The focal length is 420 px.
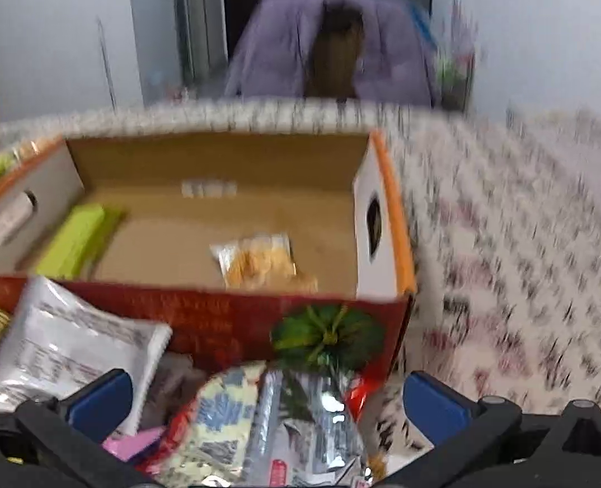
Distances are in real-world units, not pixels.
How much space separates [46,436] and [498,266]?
13.45 inches

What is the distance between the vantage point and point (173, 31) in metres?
3.045

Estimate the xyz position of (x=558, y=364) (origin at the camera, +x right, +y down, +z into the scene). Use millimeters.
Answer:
(180, 79, 240)

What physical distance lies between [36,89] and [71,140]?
116.78 inches

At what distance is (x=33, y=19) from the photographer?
2.229m

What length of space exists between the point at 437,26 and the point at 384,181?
2616 mm

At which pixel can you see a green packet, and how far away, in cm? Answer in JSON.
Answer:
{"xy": [75, 238], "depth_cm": 31.5}

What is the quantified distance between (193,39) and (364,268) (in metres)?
3.925

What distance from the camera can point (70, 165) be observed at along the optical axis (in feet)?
1.314

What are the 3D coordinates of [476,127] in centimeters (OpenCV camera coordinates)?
(28.7, -19.1, 61.8)

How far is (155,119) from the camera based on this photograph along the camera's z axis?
626mm

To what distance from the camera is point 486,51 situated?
1.592 m

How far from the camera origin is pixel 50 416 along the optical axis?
0.231ft

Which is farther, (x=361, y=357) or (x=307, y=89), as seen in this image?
(x=307, y=89)

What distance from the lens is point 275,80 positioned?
1.136 metres

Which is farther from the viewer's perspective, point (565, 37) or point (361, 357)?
point (565, 37)

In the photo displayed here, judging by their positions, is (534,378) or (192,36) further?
(192,36)

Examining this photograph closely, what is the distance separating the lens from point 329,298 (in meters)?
0.191
